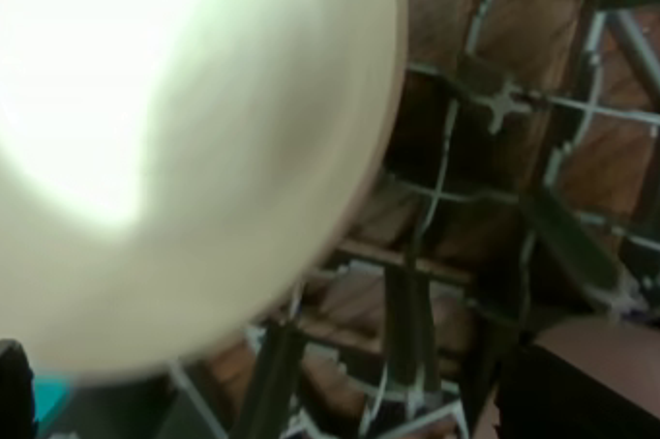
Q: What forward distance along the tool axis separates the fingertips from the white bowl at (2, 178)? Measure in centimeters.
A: 5 cm
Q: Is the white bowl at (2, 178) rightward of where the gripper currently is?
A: No
